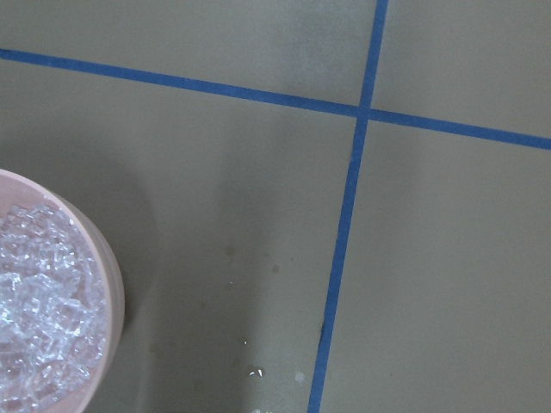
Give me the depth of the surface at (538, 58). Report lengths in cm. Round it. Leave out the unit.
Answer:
36
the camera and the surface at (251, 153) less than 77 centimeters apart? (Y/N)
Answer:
Y
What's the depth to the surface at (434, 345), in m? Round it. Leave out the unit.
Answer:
0.34
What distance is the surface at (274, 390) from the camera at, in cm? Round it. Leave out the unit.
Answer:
34
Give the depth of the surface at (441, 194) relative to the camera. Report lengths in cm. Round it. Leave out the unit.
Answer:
35
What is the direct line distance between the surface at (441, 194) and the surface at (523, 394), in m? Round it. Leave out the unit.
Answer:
0.19
